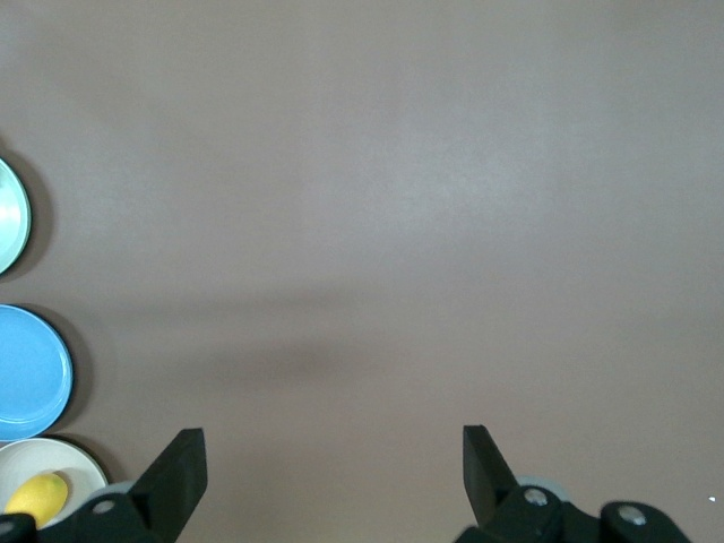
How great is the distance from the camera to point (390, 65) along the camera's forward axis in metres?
0.57

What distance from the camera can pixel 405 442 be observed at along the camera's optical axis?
622 millimetres

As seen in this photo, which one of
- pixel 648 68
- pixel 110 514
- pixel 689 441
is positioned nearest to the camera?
pixel 110 514

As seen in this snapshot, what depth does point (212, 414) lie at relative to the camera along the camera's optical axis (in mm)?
628

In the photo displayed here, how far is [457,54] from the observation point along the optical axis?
0.57m

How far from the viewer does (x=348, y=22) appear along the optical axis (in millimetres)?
567

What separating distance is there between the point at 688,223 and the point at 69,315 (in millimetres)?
867

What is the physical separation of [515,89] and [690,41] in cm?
22.8

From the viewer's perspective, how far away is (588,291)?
1.954 ft

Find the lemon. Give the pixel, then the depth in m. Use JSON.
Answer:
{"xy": [37, 496], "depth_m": 0.573}

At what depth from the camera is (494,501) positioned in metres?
0.11

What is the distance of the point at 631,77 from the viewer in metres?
0.56

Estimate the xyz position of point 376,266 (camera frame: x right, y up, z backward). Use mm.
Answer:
(15, 9, -601)

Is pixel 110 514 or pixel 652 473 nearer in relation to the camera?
pixel 110 514

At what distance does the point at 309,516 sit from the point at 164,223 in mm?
469

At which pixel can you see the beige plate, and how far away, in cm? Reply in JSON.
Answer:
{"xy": [70, 457], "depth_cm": 61.2}

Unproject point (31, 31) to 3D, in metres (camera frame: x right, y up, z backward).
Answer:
(-0.446, 0.324, -0.581)

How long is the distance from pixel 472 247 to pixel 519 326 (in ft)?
0.42
